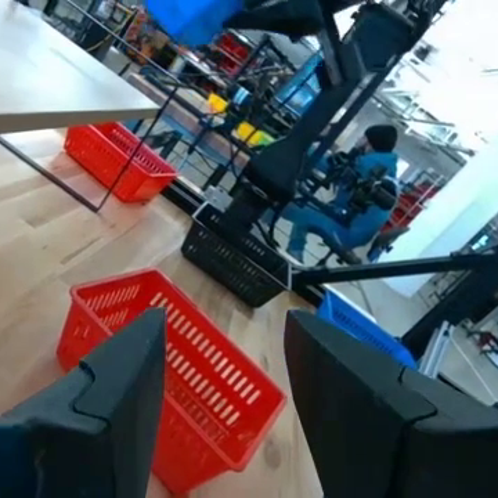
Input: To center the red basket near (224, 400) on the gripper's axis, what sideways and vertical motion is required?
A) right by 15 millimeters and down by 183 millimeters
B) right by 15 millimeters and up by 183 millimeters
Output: A
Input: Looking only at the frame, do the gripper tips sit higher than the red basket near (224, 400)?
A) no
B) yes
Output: B
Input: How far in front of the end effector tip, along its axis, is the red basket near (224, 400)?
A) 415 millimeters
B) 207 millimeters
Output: B
